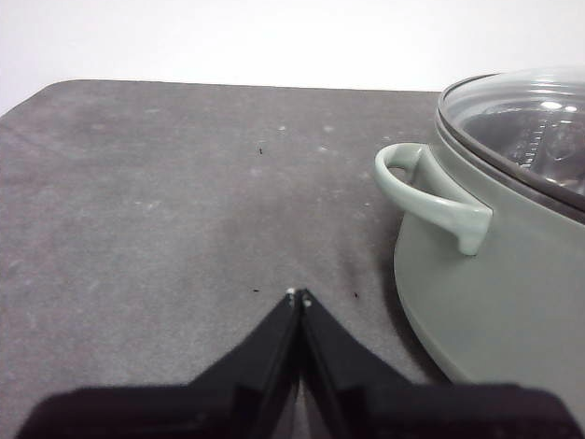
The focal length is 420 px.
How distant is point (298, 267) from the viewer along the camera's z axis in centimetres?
33.4

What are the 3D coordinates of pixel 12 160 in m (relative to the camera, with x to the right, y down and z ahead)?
(-0.302, -0.064, 0.464)

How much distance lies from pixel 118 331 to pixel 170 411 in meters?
0.25

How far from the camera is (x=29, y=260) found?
0.33 m

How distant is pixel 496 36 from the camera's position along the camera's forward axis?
72.3 centimetres

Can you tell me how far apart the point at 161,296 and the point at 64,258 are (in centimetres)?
9.2

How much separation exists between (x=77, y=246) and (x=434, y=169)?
280mm

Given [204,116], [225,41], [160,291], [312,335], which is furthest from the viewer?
[225,41]

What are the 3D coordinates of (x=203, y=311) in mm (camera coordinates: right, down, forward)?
(-61, 63, 292)

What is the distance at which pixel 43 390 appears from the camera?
238 mm

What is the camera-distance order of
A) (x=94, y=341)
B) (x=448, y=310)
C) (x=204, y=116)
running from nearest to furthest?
(x=448, y=310) < (x=94, y=341) < (x=204, y=116)

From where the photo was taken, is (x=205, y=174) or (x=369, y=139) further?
(x=369, y=139)

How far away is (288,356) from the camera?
0.10 m

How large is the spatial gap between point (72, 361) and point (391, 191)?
209mm

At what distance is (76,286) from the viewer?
1.006 feet

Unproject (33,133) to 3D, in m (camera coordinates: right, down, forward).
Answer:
(-0.316, -0.106, 0.524)

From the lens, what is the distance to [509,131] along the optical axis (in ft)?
0.97

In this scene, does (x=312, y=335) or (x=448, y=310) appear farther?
(x=448, y=310)

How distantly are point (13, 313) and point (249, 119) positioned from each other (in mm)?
397

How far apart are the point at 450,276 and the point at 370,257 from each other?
5.28 inches

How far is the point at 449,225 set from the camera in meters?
0.19

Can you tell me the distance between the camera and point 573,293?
0.17 meters

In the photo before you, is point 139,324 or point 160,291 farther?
point 160,291
